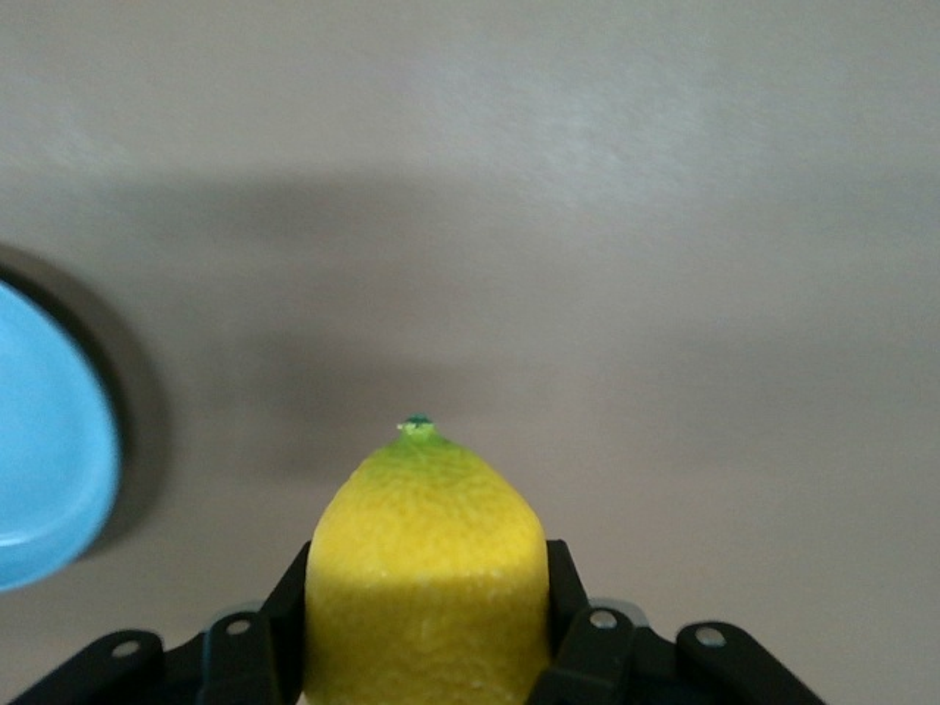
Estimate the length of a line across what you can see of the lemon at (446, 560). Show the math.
Physical size ≈ 5.2 cm
Endpoints: (309, 560), (545, 560)
Apparent size = 545 − 309 = 236 px
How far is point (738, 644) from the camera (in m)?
0.102
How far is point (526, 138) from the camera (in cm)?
28.0
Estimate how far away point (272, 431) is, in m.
0.321
